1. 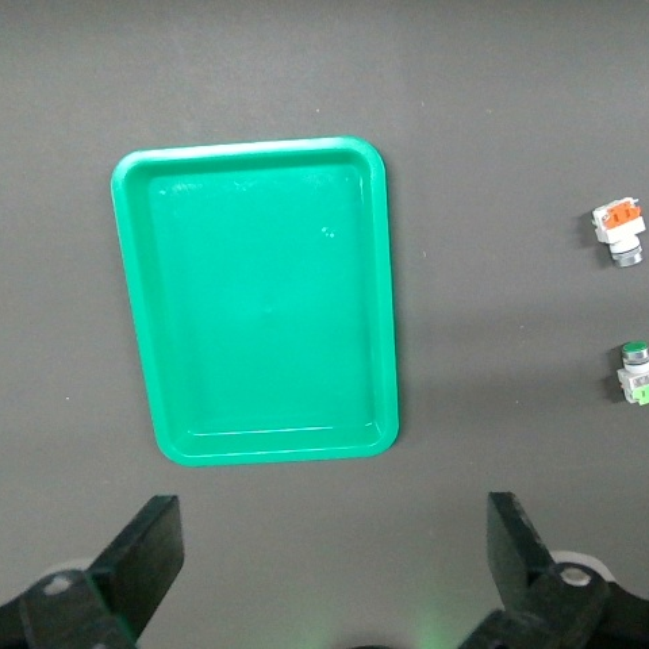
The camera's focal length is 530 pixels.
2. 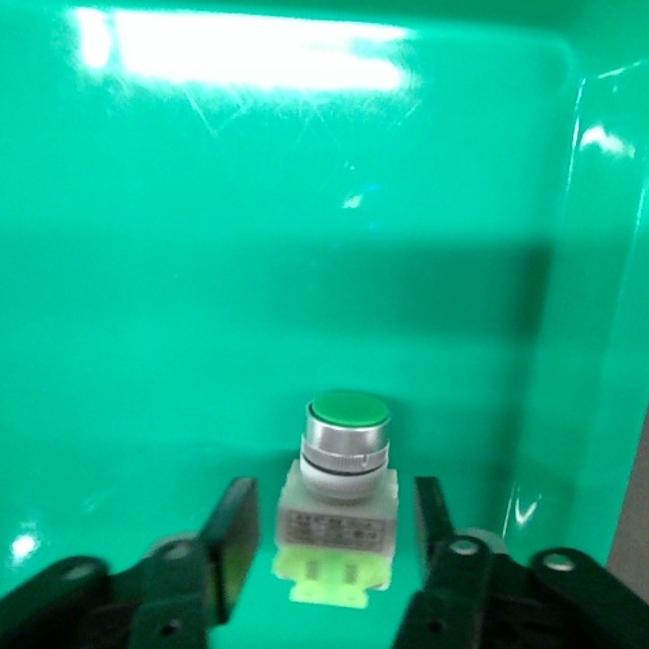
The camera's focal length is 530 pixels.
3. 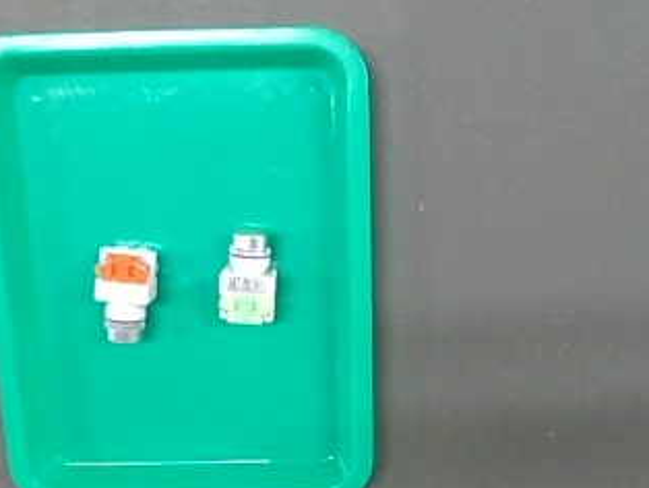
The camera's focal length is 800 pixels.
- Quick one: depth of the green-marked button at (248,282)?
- Around 0.542 metres
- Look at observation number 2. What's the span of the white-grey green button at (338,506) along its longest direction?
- Around 0.065 metres
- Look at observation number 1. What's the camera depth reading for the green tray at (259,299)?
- Around 0.554 metres
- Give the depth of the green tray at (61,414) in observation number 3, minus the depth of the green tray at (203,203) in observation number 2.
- 0.436 metres
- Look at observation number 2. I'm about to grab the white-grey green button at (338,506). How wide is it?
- Around 0.036 metres
